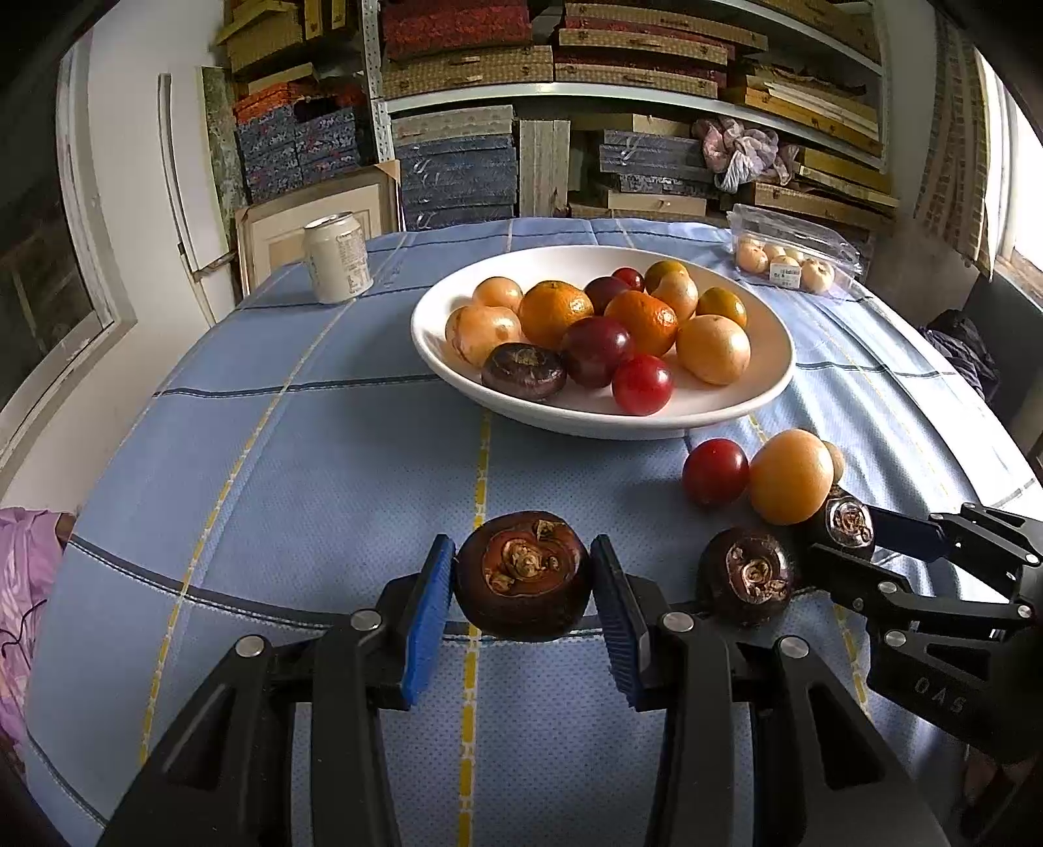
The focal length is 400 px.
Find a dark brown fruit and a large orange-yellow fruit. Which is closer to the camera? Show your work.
Dark brown fruit: at (523, 569), depth ≈ 10.9 cm
Large orange-yellow fruit: at (791, 472), depth ≈ 13.9 cm
Comparison: 10.9 < 13.9
Closer: dark brown fruit
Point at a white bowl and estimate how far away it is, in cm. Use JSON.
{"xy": [671, 419], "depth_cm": 16.1}
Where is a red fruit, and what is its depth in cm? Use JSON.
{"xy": [643, 384], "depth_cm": 18.7}
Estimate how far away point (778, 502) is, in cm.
14.2
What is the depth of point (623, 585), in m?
0.092
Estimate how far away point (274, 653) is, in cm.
6.4
